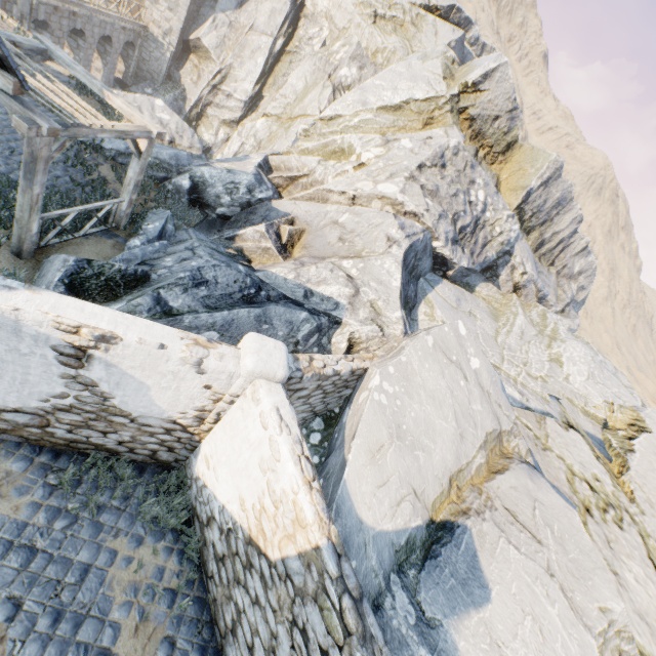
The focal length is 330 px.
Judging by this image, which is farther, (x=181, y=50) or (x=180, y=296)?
(x=181, y=50)

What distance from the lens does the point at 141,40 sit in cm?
2695

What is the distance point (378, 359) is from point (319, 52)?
92.5ft

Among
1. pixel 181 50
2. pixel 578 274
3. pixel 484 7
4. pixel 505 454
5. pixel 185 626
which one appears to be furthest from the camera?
pixel 484 7

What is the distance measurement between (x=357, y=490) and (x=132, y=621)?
3.53 metres

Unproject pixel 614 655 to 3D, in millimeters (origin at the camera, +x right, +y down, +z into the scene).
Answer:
(3736, 4271, 4277)

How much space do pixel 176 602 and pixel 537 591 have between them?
5.09 meters

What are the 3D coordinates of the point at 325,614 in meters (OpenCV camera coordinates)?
(-0.03, 3.08, 3.53)

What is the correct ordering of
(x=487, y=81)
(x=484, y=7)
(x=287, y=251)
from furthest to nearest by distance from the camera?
(x=484, y=7)
(x=487, y=81)
(x=287, y=251)

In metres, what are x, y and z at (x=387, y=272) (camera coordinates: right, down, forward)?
(1.66, -1.55, 9.08)

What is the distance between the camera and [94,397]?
14.9ft

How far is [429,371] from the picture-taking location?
656 centimetres

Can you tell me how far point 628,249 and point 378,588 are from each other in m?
78.5

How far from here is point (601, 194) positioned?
187 feet

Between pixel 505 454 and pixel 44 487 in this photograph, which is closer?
pixel 44 487

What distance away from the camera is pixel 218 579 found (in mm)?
4992

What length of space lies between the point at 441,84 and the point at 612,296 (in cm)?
5038

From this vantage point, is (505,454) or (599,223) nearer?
(505,454)

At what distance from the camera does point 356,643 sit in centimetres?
328

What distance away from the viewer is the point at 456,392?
654cm

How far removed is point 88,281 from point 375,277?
257 inches

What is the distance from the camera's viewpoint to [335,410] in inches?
318

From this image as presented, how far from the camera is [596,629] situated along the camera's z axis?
4.08m
